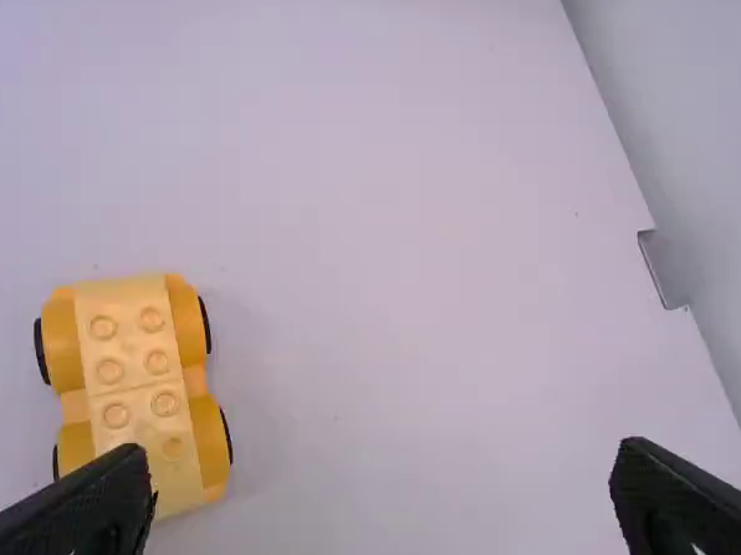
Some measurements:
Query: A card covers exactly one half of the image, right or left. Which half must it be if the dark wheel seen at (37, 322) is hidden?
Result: left
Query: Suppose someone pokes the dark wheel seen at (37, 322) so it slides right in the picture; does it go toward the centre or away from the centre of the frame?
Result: toward the centre
